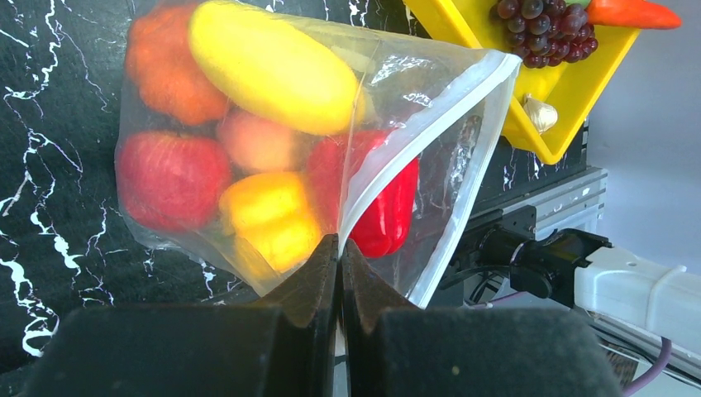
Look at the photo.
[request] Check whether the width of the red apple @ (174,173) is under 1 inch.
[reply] nope
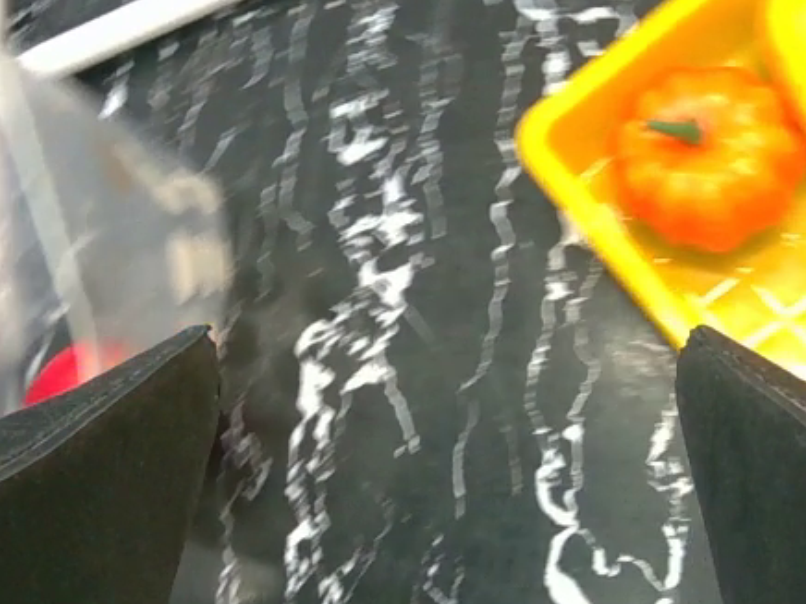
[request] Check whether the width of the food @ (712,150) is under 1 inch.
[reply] nope
